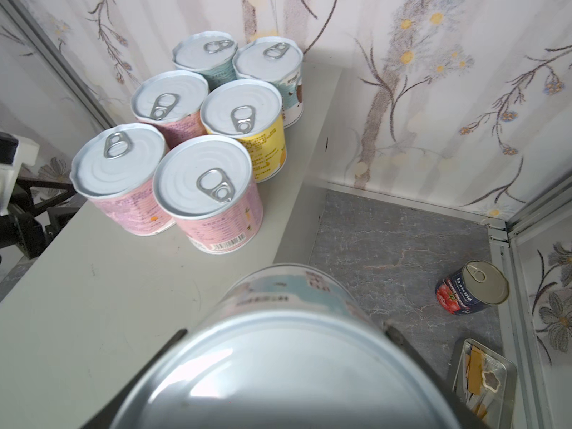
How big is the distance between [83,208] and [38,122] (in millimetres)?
620

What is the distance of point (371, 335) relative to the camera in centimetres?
6.6

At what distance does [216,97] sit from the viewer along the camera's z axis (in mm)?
228

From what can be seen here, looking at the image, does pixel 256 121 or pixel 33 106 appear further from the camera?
pixel 33 106

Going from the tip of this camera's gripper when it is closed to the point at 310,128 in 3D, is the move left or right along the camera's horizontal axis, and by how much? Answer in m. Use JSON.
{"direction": "right", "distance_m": 0.030}

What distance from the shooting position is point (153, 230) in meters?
0.225

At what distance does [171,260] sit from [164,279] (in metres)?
0.016

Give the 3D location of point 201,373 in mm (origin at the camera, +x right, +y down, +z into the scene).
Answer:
(-22, 38, 64)

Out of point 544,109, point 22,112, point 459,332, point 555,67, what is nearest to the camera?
point 555,67

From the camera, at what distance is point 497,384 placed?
438 millimetres

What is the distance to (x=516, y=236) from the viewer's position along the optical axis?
59.8cm

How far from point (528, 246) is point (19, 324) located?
2.854ft

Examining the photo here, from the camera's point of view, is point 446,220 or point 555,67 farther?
point 446,220

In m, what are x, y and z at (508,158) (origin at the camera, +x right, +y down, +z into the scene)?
(0.460, -0.109, 0.496)

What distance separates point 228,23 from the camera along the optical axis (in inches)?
17.44

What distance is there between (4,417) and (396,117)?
2.040 feet

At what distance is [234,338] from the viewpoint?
6.6 cm

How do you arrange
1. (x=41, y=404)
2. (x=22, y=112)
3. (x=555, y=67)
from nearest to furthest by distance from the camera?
(x=41, y=404) → (x=555, y=67) → (x=22, y=112)

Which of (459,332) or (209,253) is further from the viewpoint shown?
(459,332)

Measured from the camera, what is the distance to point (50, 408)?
170mm

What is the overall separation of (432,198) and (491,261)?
182mm

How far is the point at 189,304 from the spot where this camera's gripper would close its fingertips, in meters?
0.129

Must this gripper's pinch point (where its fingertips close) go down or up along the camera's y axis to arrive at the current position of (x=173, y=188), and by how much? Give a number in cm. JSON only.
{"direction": "up", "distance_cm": 6.5}

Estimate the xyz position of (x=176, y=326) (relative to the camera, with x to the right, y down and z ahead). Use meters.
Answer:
(-0.084, 0.081, 0.190)

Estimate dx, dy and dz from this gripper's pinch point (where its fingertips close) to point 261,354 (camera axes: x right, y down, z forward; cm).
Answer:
(-0.6, -1.3, -3.1)

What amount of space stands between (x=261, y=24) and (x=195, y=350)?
51.0 centimetres

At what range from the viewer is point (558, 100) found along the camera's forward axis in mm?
389
